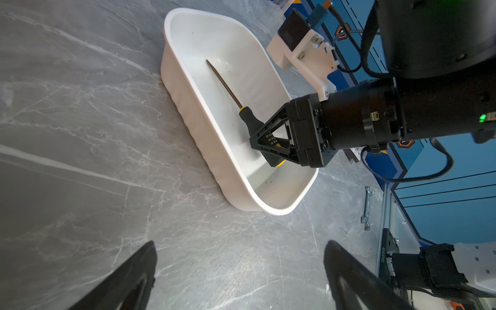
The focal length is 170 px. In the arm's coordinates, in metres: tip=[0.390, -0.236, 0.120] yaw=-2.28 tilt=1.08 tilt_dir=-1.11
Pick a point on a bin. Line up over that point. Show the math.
Bin: pixel (187, 107)
Going straight down, the gripper lands at: (177, 251)
Error right in the image ≈ -0.023 m, after correcting for the viewing angle (in raw pixels, the point is right of the landing spot)
Error up in the image ≈ 0.133 m
Image right, in the arm's axes = (cos(yaw), sin(yaw)) = (cos(-2.28), sin(-2.28)) = (-0.651, -0.759)
Image up, in the arm's axes = (-sin(yaw), cos(yaw)) = (0.759, -0.651)
Move = error right · image right + error up · image up = -0.023 · (-0.651, -0.759) + 0.133 · (0.759, -0.651) = (0.116, -0.069) m
Goal = tip + move = (0.390, -0.236) + (0.116, -0.069) = (0.506, -0.305) m
Length of the move = √(0.116² + (-0.069)²) = 0.135 m
Lined up before moving (within 0.02 m)? 0.135 ≥ 0.02, so no
